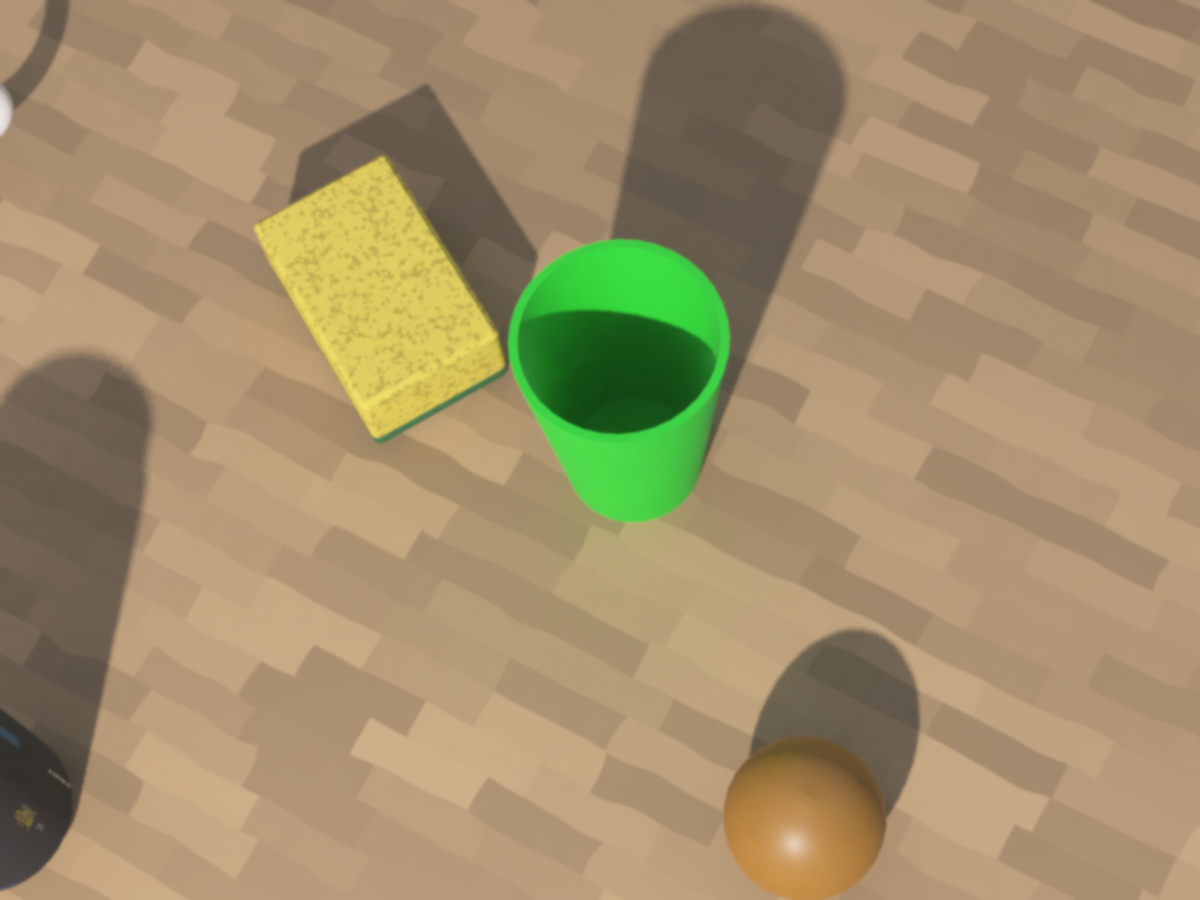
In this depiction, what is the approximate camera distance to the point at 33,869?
809 mm

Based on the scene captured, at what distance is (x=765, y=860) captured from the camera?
2.498ft

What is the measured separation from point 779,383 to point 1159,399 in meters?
0.145

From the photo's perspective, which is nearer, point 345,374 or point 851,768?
point 851,768

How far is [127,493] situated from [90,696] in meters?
0.081

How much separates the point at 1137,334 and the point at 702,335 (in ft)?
0.624

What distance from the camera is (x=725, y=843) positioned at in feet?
2.657

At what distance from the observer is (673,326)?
31.73 inches

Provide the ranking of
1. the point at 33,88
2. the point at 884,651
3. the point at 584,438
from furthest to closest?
the point at 33,88 → the point at 884,651 → the point at 584,438

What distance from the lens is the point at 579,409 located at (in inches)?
33.62

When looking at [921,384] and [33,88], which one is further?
[33,88]

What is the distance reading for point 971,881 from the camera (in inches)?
31.49

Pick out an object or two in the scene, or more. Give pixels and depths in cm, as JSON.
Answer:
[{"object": "cup", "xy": [622, 372], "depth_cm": 84.9}, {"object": "sponge", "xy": [382, 298], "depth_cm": 85.0}]

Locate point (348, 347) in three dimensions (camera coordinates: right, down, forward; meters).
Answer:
(-0.094, -0.038, 0.844)

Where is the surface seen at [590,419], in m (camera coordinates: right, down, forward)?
(-0.004, -0.012, 0.866)

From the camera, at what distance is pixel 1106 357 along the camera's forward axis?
86.7cm

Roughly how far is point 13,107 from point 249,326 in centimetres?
14.6

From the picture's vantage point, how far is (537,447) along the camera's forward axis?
0.868 meters
